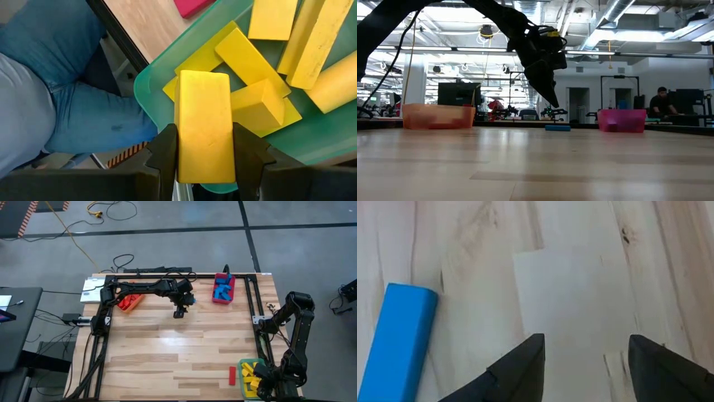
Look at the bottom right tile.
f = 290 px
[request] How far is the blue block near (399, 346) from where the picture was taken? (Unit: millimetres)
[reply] 164 millimetres
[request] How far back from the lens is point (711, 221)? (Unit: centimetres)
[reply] 18.2 centimetres
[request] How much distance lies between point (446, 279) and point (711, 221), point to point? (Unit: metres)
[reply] 0.175 metres
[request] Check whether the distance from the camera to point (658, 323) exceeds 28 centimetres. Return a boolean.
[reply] false
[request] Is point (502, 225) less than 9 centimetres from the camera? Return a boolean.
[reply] false
